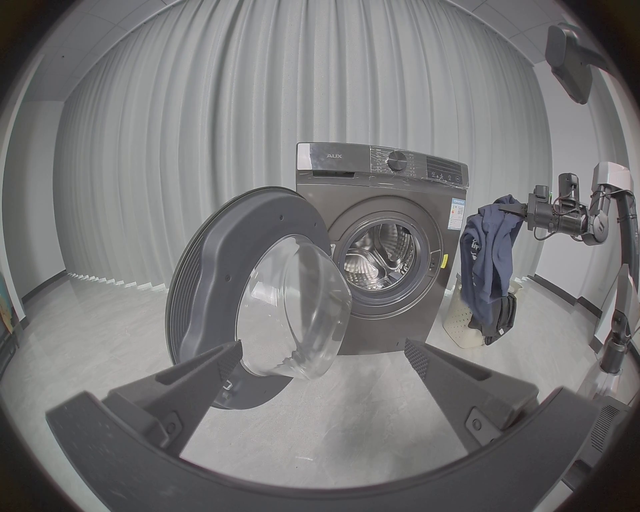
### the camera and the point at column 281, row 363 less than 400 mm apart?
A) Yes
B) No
A

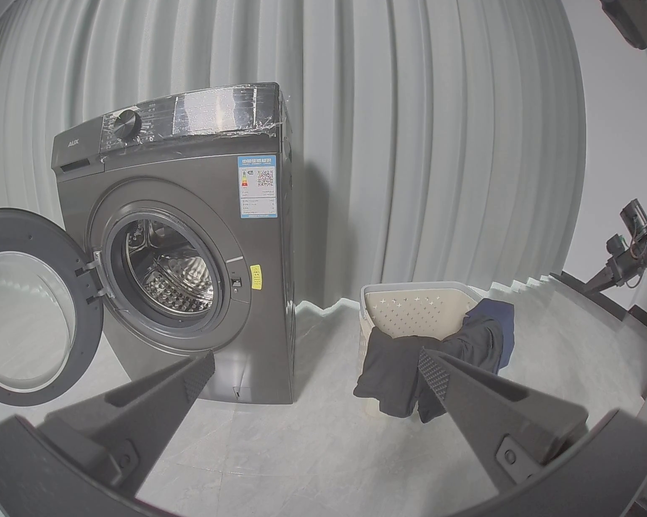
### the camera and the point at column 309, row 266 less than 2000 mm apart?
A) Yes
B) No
A

